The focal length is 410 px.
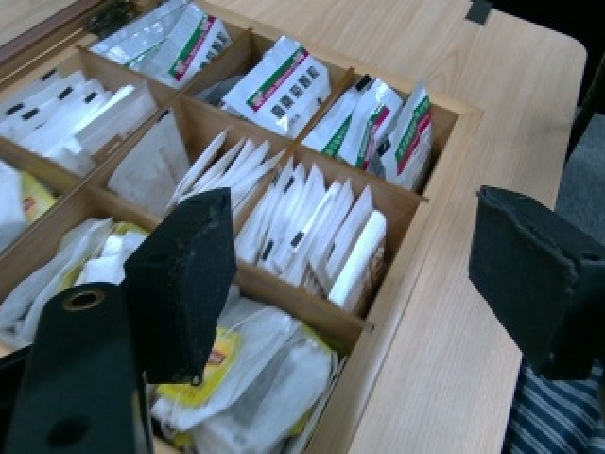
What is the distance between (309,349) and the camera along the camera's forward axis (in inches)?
6.66

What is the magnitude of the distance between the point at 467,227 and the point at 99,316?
25.2 centimetres

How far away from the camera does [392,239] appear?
219 millimetres

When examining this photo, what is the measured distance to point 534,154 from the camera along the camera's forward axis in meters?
0.315

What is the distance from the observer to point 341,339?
168 millimetres

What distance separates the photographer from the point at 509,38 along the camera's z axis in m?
0.400

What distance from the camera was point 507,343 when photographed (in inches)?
9.12

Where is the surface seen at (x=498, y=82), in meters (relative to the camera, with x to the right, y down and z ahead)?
(0.178, -0.131, 0.361)

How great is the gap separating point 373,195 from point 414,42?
0.253 m

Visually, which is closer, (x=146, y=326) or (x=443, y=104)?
(x=146, y=326)

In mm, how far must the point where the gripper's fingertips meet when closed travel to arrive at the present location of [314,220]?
83

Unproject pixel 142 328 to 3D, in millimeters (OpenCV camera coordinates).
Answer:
(-29, 18, 75)

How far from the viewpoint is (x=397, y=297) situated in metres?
0.165

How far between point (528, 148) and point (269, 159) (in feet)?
0.763

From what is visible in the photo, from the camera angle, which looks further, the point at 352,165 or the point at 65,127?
the point at 65,127

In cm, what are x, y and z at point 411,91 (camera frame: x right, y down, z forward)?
(6.3, -7.8, 23.3)

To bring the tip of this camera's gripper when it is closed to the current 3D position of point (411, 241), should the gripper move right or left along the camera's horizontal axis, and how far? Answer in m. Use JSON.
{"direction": "right", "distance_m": 0.031}

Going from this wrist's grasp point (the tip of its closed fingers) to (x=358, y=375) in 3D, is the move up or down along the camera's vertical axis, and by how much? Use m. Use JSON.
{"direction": "down", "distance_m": 0.052}

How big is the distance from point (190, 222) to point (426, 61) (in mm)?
349

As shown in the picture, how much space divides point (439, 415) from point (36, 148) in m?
0.248

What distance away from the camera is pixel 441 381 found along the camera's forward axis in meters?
0.219

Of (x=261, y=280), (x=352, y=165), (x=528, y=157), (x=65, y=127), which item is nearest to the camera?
(x=261, y=280)

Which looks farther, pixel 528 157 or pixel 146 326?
pixel 528 157

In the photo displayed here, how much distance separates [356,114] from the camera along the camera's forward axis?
0.224 m

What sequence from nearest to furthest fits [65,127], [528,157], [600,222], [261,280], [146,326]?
[146,326] < [261,280] < [65,127] < [528,157] < [600,222]

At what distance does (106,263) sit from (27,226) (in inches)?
1.93

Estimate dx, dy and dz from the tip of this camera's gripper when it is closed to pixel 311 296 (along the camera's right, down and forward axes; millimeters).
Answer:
(-13, 25, 52)
